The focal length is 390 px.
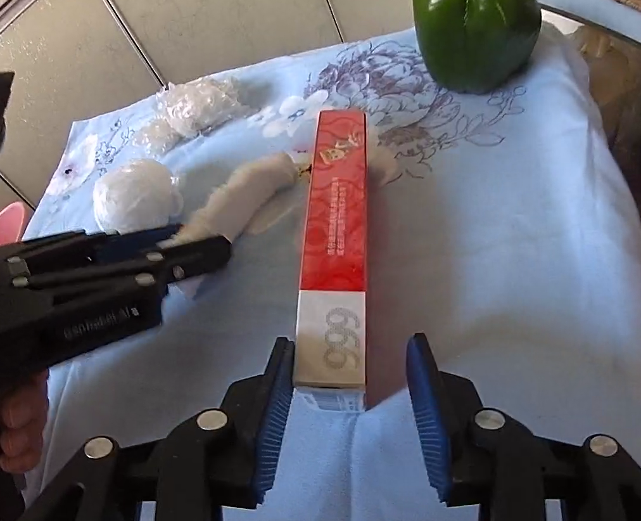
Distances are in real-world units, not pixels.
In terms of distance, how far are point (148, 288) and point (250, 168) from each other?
0.112m

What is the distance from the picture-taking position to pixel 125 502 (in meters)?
0.063

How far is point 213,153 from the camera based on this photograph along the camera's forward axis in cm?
28.0

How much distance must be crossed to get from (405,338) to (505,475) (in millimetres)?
96

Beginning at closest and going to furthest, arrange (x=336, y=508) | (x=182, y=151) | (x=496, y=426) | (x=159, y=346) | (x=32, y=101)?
(x=496, y=426) < (x=336, y=508) < (x=159, y=346) < (x=182, y=151) < (x=32, y=101)

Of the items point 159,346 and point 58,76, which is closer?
point 159,346

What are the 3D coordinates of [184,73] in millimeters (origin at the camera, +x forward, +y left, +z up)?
(688, 281, 372)

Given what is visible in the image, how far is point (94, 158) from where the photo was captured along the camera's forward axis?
0.365 metres

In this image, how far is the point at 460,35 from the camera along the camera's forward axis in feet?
0.586

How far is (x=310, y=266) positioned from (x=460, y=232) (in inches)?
3.03

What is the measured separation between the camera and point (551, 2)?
0.868ft

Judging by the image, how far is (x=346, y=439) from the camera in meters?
0.141

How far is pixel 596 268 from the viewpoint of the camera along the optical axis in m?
0.135

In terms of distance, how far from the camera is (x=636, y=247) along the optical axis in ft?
0.423

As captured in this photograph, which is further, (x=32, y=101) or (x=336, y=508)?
(x=32, y=101)

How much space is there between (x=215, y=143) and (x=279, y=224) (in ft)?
0.379

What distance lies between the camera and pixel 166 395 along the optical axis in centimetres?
18.2

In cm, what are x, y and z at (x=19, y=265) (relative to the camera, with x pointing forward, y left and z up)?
(14.0, 13.9, -0.4)

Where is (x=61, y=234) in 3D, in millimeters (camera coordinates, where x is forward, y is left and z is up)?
(183, 145, 13)

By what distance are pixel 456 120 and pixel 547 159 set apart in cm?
6.3

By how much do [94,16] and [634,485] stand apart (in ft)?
2.722

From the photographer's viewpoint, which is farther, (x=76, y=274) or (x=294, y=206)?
(x=294, y=206)

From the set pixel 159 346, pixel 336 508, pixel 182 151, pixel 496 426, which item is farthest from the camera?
pixel 182 151
